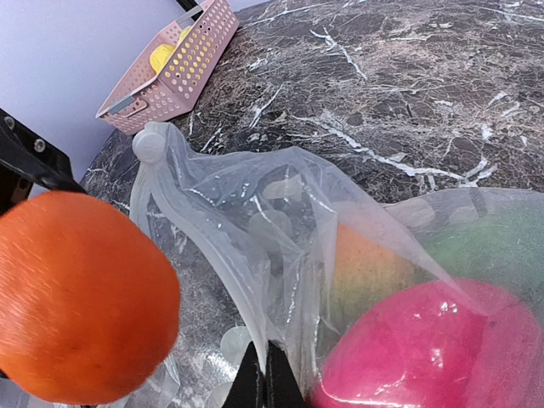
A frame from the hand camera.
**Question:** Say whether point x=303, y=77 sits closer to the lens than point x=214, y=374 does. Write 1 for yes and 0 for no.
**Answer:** 0

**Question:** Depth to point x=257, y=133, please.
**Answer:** The depth is 12.0 in.

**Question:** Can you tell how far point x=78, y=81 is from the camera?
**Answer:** 22.3 in.

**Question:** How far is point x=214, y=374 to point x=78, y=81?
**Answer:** Estimated: 27.7 in.

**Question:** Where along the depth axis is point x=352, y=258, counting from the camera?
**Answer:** Depth: 6.8 in.

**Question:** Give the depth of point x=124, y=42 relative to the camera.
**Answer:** Close to 24.3 in.

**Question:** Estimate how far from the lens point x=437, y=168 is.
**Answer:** I'd say 7.1 in.

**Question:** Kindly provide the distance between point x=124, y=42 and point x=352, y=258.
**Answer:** Straight line: 29.9 in.

